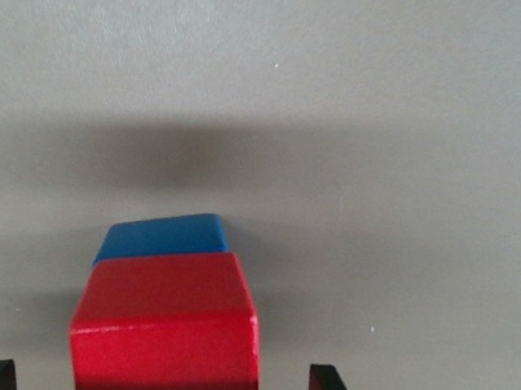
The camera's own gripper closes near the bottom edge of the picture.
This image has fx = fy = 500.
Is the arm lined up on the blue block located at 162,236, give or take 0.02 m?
no
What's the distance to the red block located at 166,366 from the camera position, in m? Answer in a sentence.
Its depth is about 0.129 m.
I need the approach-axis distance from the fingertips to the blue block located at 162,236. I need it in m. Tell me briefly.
Close to 0.040 m.
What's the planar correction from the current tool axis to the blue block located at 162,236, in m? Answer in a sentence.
It's 0.004 m to the left and 0.038 m up.
